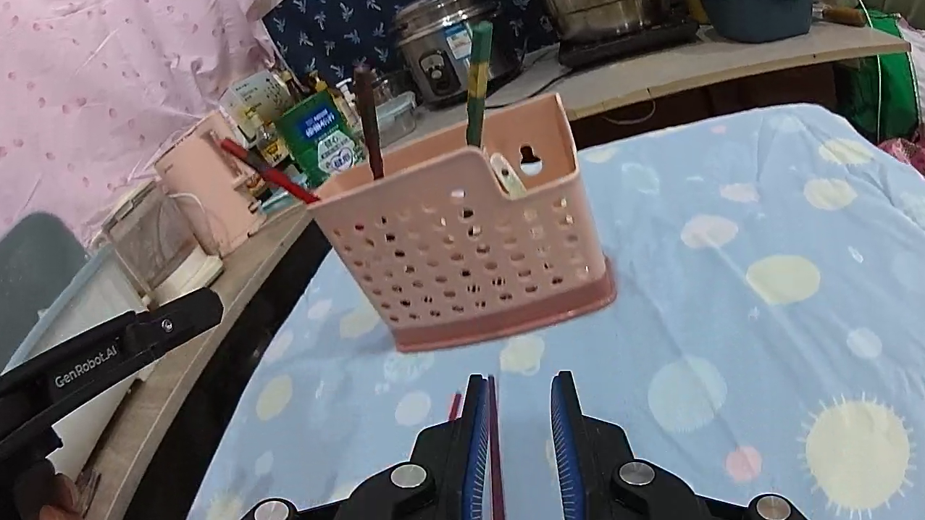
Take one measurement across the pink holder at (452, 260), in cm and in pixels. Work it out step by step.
Physical size ≈ 15.9 cm
Edge pixels: (429, 135), (491, 338)
Apparent size = √((491 - 429)² + (338 - 135)²) = 212 px
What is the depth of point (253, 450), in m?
0.334
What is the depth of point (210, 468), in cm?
33.6
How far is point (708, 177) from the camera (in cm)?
40.2
